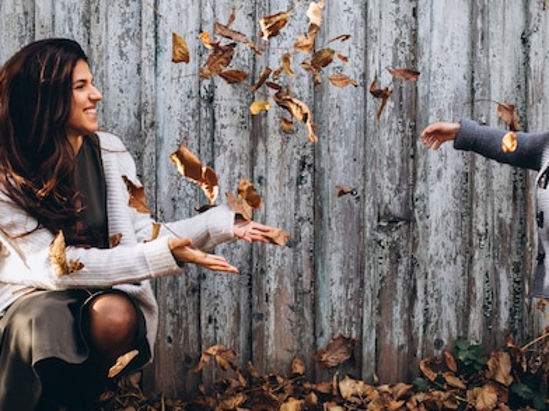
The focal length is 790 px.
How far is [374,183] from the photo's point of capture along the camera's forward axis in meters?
3.08

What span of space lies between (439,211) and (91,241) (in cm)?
134

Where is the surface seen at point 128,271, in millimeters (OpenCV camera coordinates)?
(-459, 209, 2458)

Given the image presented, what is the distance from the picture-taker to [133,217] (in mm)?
2864

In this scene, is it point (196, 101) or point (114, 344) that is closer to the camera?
point (114, 344)

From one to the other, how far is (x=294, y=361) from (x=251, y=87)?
1.07 metres

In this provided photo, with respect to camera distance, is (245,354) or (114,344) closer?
(114,344)

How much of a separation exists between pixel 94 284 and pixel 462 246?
1461mm

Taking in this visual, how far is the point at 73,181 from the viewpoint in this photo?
2675 mm

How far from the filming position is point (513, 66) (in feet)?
10.1

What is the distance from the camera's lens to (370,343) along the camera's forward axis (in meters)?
3.14

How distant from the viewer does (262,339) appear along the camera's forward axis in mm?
3097

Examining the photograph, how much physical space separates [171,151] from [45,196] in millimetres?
622

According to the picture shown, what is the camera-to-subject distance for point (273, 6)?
9.84ft

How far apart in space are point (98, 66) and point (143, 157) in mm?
389

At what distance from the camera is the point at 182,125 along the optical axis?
302 centimetres

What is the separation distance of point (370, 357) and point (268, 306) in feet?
1.49

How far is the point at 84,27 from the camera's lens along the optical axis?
2.98 metres

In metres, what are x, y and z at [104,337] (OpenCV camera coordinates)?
(-0.54, 0.42, 2.49)

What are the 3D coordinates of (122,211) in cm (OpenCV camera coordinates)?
(-53, 2, 273)
